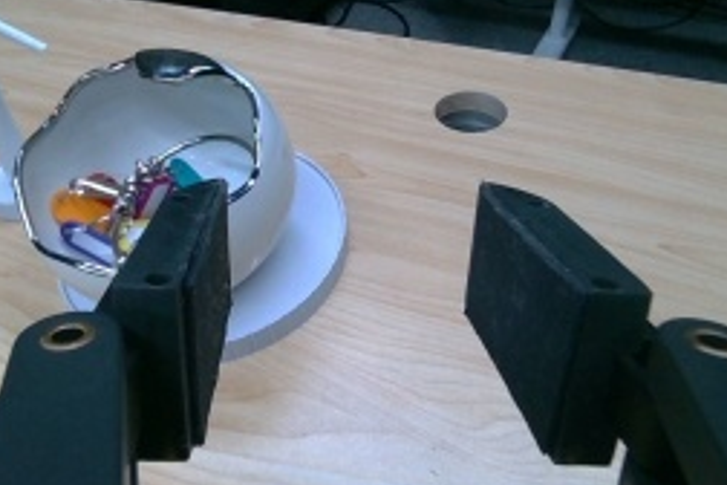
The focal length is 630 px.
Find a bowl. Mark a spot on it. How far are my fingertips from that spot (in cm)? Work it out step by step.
Where the fingertips would meet: pixel (348, 247), depth ≈ 11.2 cm
Bowl: pixel (162, 122), depth ≈ 35.2 cm
Ahead = object depth − fingertip depth = 35.2 − 11.2 = 24.0 cm
Right of the fingertips ≈ -8.5 cm
Down from the fingertips ≈ -5.6 cm
Distance = √(ahead² + right² + down²) = √(24.0² + (-8.5)² + (-5.6)²) = 26.1 cm
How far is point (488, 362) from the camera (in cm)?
29.8
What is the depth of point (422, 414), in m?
0.283
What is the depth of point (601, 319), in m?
0.073
